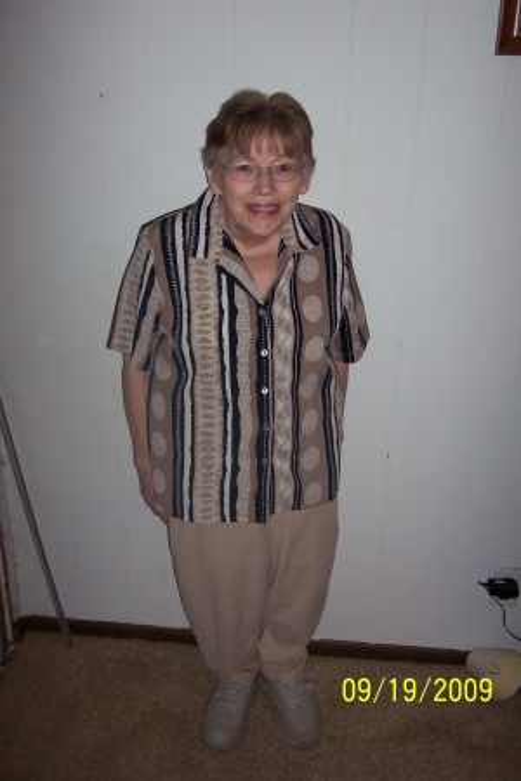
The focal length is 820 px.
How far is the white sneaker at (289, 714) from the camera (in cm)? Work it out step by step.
Edge pixels: (262, 675), (297, 746)
True size across the view ≈ 20.3 cm
Size in the image = √((297 − 262)² + (746 − 675)²) = 79 px
Depth = focal length × true size / size in the image = 820 × 20.3 / 79 = 210.7 cm
